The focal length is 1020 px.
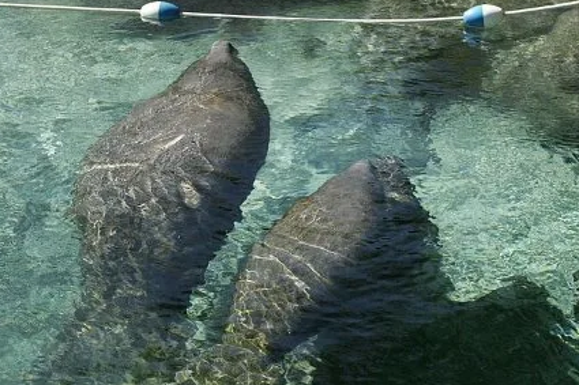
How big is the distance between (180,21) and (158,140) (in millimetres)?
3517

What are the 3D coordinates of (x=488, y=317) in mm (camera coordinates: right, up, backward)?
(1181, -745, -6003)

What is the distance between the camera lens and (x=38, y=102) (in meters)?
9.03

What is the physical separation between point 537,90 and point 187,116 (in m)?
3.00

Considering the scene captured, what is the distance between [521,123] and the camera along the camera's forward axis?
8078mm

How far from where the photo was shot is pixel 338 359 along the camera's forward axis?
18.4ft

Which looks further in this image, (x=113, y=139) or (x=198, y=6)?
(x=198, y=6)

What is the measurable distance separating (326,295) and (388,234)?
30.3 inches

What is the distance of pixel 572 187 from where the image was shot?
286 inches

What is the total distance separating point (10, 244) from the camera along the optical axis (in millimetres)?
7099

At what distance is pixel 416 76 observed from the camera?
8.99m

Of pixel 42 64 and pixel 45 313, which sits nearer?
pixel 45 313

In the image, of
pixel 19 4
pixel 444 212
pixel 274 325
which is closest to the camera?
pixel 274 325

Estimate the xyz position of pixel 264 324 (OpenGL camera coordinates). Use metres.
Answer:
(-0.14, -0.74, -5.71)

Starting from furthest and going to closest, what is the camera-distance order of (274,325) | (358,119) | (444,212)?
(358,119), (444,212), (274,325)

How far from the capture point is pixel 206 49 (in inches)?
386

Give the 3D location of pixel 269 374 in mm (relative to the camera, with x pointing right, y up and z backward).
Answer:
(-109, -971, -5403)

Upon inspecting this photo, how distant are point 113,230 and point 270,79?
301 centimetres

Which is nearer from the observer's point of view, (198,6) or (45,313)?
(45,313)

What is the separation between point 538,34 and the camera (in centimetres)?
948

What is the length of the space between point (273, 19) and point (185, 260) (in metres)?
4.06

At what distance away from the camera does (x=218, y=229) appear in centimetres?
673

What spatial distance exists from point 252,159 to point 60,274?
165cm
